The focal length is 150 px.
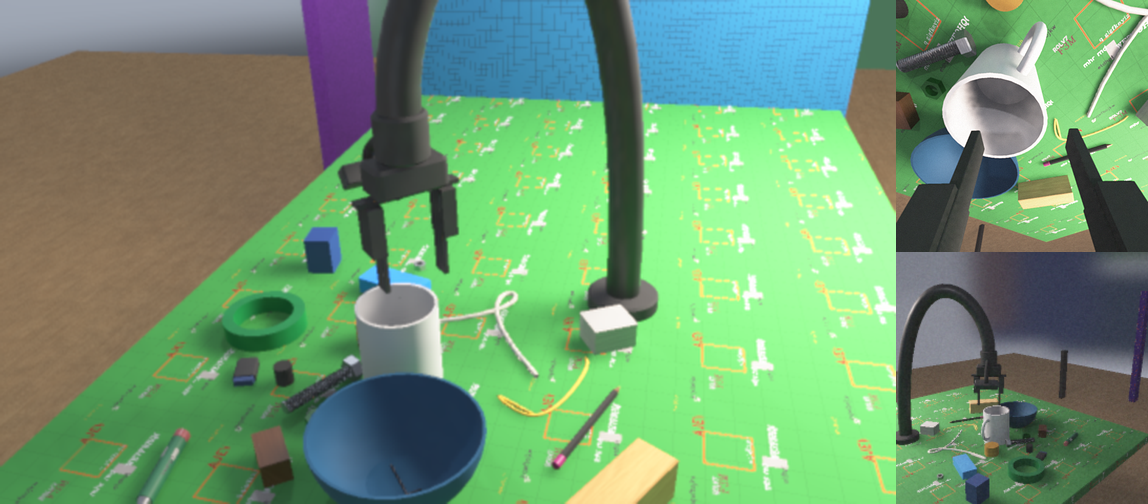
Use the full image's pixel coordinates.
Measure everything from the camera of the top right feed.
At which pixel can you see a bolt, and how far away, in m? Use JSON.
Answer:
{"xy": [940, 52], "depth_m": 0.180}

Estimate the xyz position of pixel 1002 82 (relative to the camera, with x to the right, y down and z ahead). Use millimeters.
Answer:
(-28, -63, 219)

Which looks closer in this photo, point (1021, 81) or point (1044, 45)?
point (1021, 81)

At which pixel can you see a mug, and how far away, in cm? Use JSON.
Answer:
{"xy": [1001, 98], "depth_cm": 23.5}

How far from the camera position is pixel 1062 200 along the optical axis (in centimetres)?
34.6

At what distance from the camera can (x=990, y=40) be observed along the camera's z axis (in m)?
0.190

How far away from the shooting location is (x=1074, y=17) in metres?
0.176

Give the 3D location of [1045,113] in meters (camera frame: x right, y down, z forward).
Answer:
(0.020, -0.010, 0.126)

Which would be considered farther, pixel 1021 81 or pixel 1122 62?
pixel 1122 62

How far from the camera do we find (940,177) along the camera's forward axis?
11.27 inches

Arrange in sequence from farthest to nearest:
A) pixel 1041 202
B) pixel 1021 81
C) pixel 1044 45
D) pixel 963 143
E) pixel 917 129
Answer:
pixel 1041 202, pixel 917 129, pixel 1044 45, pixel 963 143, pixel 1021 81

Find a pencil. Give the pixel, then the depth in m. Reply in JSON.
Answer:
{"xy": [1066, 158], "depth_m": 0.317}

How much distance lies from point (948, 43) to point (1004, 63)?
0.326ft

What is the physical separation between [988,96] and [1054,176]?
251 millimetres

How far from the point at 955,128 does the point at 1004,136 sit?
5.8 cm

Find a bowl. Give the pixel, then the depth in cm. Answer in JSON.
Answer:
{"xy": [945, 159], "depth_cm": 29.4}

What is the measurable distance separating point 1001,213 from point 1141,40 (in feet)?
1.772

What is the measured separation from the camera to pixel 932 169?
0.902 ft

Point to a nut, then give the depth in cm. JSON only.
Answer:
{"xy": [930, 91], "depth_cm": 22.4}

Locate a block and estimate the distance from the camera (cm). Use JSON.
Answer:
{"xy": [905, 111], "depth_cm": 22.6}

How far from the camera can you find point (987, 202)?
1.471 feet

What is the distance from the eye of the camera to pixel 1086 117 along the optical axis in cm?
26.3

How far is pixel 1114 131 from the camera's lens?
28.4cm
